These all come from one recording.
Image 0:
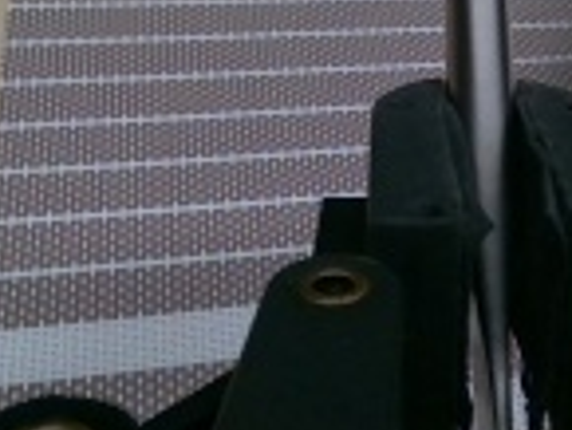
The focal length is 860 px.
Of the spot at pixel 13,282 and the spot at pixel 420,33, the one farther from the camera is the spot at pixel 420,33.
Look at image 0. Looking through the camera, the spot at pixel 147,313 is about 18.4 centimetres away.
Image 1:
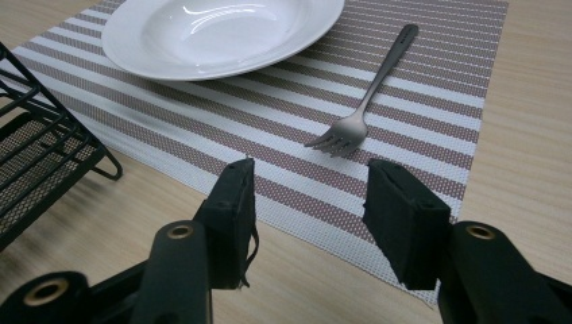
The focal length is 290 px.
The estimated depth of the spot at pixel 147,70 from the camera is 20.7 centimetres.
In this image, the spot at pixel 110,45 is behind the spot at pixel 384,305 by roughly 10.1 centimetres.
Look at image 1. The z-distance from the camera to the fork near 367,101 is 20.8 centimetres.
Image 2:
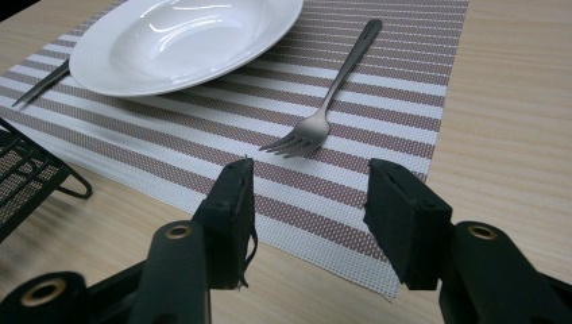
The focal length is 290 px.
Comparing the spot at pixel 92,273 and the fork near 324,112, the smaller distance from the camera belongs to the spot at pixel 92,273.
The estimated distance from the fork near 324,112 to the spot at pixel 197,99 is 10.8 centimetres.
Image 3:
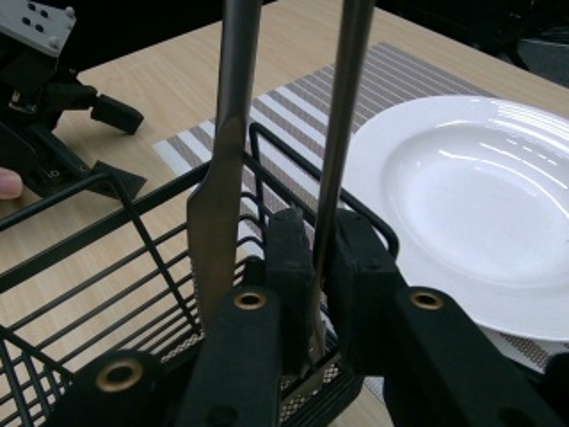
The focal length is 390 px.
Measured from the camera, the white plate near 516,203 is 28.5 centimetres away.
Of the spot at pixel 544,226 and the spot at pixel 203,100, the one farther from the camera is the spot at pixel 203,100.
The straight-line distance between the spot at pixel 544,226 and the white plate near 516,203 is 2.5 centimetres.
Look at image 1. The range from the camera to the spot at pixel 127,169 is 19.8 centimetres.
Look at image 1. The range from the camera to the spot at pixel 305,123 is 20.7 centimetres.
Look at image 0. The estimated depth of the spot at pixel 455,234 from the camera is 7.5 centimetres.
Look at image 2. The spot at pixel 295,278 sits 14.1 centimetres from the camera.
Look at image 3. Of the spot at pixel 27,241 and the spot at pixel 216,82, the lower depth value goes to the spot at pixel 27,241.
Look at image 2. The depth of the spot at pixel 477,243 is 6.3 centimetres.
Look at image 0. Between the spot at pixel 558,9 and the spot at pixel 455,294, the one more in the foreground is the spot at pixel 455,294.
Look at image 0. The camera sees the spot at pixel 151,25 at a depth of 22.4 centimetres.
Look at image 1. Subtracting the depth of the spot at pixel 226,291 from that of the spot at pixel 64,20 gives 21.1 centimetres.
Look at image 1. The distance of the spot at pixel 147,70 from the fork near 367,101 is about 15.8 centimetres.
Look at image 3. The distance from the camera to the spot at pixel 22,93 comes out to 24.7 centimetres.
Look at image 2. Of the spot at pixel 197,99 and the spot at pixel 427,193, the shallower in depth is the spot at pixel 427,193.
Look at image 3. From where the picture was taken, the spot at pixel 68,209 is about 30.0 centimetres away.
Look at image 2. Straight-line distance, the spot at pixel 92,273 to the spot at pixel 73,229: 3.9 centimetres.
